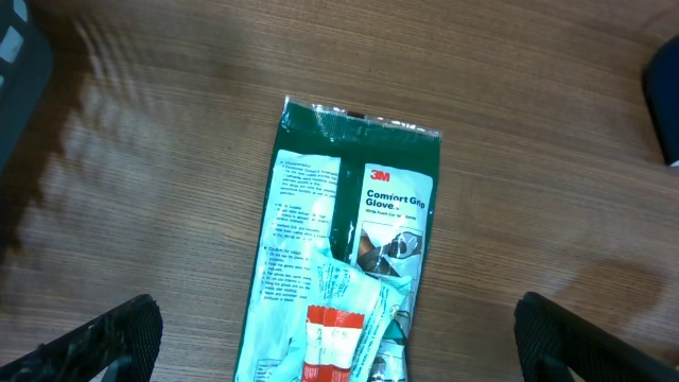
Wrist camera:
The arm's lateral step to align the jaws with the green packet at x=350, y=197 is 5 mm right.
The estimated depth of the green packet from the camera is 271 mm.
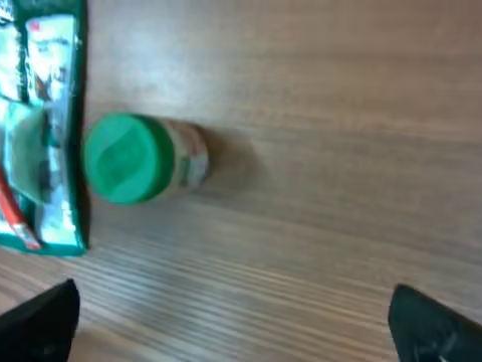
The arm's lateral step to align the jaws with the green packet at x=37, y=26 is 206 mm left.
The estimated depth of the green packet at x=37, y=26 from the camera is 335 mm.
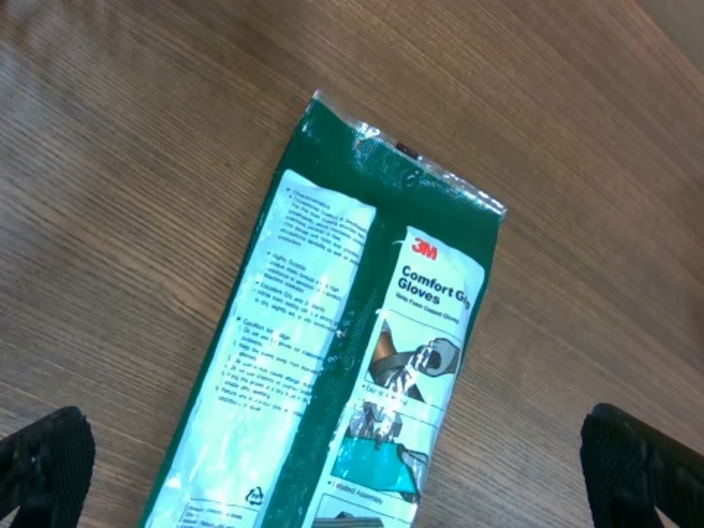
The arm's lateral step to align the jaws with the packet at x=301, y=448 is 17 mm left.
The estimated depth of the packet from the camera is 221 mm.
